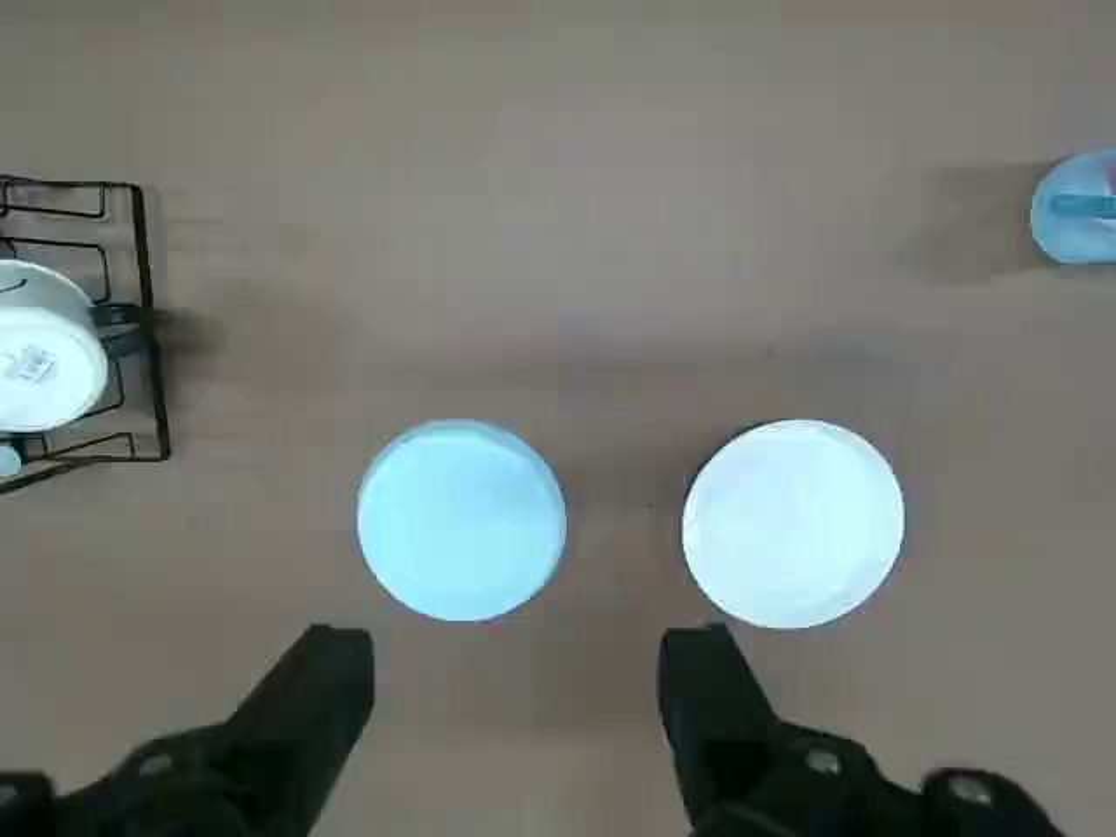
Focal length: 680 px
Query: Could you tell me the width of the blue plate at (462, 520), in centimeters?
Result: 17.2 centimeters
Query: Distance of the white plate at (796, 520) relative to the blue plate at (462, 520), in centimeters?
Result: 28.0 centimeters
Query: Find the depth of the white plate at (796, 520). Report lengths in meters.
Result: 0.572 meters
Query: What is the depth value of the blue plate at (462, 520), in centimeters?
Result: 54.5 centimeters
